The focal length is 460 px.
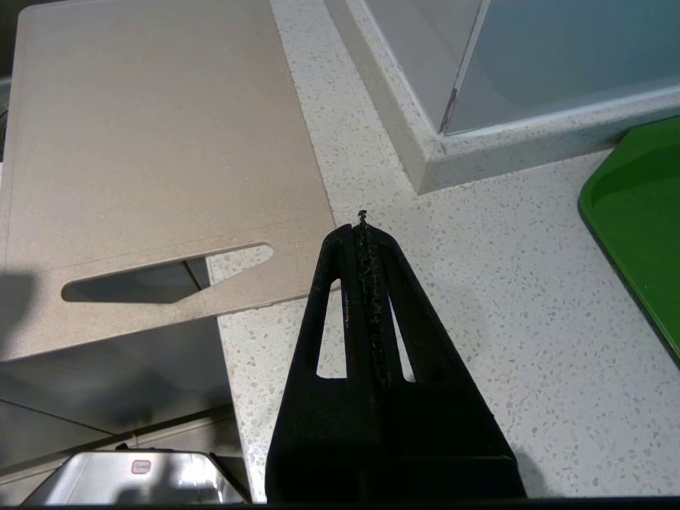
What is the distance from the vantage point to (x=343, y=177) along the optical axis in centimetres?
35.9

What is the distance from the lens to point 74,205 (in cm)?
32.8

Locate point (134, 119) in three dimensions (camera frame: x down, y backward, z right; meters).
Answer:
(-0.112, -0.369, -0.171)

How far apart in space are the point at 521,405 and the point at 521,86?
0.20 metres

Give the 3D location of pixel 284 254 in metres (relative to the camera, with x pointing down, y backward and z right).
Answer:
(0.000, -0.322, -0.040)

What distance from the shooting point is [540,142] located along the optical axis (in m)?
0.34

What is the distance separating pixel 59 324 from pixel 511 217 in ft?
1.06

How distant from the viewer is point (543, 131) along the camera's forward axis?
33.7 cm

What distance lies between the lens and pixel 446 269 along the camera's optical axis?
0.32 meters

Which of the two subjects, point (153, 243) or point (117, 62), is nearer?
point (153, 243)

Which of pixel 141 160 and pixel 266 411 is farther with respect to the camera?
pixel 141 160

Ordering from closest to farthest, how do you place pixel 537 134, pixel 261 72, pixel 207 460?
pixel 537 134, pixel 261 72, pixel 207 460

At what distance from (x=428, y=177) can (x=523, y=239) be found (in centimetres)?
8.1

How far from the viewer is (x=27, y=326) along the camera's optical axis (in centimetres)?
28.9

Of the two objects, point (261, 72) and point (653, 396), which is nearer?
point (653, 396)

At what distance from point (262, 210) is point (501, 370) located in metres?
0.20

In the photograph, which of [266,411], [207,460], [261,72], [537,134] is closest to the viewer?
[266,411]

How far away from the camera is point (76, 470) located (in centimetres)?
77.0

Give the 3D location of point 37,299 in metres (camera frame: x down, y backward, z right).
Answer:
(0.030, -0.297, -0.205)

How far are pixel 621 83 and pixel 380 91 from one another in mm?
174

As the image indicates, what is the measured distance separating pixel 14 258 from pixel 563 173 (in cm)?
41.1

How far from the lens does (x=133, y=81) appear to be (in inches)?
15.28

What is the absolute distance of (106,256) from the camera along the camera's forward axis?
31.2 cm
